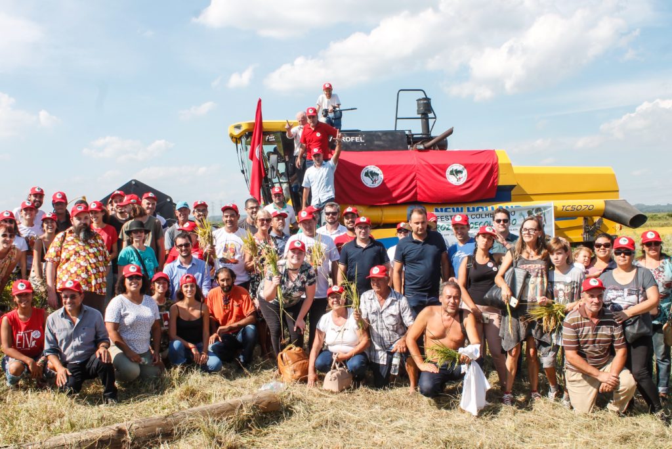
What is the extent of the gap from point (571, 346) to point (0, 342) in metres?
5.58

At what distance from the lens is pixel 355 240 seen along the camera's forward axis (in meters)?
6.34

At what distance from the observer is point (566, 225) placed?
11.7m

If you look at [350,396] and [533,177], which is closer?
[350,396]

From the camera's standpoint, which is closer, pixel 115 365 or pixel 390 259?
pixel 115 365

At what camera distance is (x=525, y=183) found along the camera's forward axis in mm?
11539

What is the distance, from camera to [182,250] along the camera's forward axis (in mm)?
6512

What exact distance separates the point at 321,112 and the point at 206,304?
5087mm

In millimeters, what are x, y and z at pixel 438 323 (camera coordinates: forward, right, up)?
(5418, 1002, -967)

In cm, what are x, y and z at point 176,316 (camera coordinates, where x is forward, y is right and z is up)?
(638, -183, -106)

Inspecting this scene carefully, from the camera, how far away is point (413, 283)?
603 centimetres

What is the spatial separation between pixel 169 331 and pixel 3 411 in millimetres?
1802

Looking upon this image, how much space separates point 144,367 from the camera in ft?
19.4

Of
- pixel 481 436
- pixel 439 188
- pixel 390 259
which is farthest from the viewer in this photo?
pixel 439 188

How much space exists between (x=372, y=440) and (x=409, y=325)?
55.6 inches

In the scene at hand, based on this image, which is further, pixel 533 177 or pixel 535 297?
pixel 533 177

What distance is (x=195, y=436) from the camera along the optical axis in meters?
4.57

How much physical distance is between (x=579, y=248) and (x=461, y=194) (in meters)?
4.28

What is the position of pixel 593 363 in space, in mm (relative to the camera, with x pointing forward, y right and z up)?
(5047, 2342, -1259)

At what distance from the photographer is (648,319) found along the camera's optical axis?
16.6ft

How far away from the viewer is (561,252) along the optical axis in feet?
17.4

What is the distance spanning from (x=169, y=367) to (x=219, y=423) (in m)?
1.75

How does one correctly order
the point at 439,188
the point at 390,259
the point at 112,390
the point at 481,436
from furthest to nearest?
1. the point at 439,188
2. the point at 390,259
3. the point at 112,390
4. the point at 481,436
